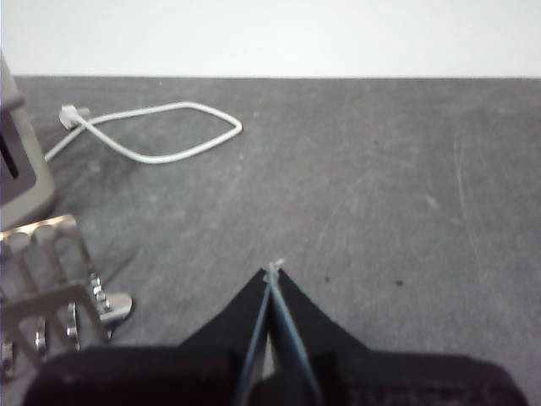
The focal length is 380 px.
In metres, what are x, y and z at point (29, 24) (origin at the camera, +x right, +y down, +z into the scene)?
(-0.486, -0.348, 0.744)

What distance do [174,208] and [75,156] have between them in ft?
0.62

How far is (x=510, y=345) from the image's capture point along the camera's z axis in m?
0.24

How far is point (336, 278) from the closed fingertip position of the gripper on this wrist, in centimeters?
16.2

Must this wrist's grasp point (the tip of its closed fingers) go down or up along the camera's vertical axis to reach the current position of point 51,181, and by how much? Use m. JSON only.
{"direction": "up", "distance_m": 0.045}

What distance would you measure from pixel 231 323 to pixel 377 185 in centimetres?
33.0

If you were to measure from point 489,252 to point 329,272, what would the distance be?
5.14 inches

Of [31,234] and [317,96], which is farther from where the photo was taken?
[317,96]

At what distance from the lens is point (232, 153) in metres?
0.47

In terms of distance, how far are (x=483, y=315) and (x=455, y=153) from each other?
246mm

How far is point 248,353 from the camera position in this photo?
0.08 m

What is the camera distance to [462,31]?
2.144 ft

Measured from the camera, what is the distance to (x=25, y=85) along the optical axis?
0.73 m

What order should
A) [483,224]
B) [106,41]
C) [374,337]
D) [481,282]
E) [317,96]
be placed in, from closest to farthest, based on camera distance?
[374,337] < [481,282] < [483,224] < [317,96] < [106,41]

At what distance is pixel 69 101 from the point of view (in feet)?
2.10

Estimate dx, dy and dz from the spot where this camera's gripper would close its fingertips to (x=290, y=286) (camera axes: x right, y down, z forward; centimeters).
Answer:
(0.4, -0.1, -2.0)

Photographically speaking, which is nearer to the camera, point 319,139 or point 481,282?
point 481,282

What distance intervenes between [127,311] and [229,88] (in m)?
0.51

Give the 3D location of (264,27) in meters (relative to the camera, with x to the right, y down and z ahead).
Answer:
(-0.024, -0.315, 0.692)

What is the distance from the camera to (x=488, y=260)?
0.981ft

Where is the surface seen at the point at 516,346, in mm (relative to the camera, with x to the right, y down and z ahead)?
(147, 89, 235)

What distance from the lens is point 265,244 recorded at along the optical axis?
0.32m

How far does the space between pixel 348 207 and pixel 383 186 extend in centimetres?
5.5

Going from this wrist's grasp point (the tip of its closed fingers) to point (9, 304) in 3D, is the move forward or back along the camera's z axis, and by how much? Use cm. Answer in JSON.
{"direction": "forward", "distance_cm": 5.8}

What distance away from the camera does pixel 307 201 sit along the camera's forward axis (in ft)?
1.23

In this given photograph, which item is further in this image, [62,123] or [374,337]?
[62,123]

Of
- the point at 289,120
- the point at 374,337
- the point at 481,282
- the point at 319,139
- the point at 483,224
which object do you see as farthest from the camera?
the point at 289,120
